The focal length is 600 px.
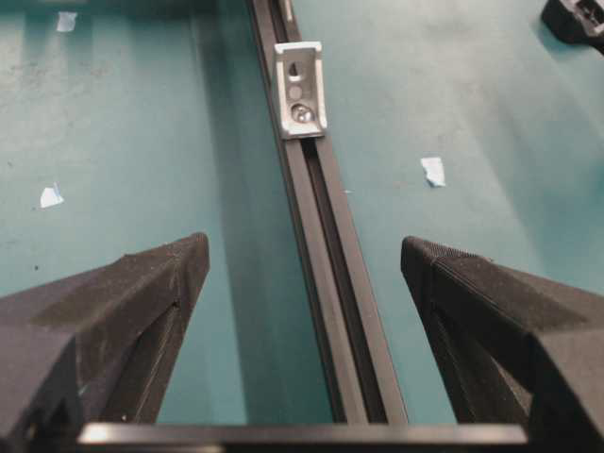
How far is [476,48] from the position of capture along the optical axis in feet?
1.14

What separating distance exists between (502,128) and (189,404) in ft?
0.68

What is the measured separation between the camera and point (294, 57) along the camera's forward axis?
0.793 feet

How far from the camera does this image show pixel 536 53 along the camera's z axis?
0.35 meters

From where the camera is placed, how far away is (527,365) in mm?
91

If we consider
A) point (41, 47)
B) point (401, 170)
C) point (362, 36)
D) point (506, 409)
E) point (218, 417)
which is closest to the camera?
point (506, 409)

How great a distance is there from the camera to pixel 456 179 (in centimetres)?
28.8

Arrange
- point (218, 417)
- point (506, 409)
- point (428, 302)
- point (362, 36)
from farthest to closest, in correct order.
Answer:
1. point (362, 36)
2. point (218, 417)
3. point (428, 302)
4. point (506, 409)

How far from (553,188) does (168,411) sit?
204 mm

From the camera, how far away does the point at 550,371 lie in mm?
86

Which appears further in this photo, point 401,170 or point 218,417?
point 401,170

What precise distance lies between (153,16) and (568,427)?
1.047ft

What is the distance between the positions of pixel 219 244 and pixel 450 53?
0.606 ft

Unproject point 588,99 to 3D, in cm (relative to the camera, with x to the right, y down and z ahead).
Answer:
(16.4, -6.8, 33.0)

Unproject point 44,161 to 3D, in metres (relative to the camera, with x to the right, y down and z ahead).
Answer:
(-0.113, -0.028, 0.274)

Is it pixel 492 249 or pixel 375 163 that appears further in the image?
pixel 375 163

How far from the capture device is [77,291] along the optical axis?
0.11 m

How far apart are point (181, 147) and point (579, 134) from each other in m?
0.20

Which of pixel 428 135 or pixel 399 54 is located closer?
pixel 428 135

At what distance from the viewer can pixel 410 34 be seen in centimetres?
35.1

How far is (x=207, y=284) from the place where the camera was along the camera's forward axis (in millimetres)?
244

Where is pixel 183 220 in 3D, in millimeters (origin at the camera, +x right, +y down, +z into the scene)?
(-47, -1, 261)

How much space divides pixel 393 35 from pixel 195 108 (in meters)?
0.13
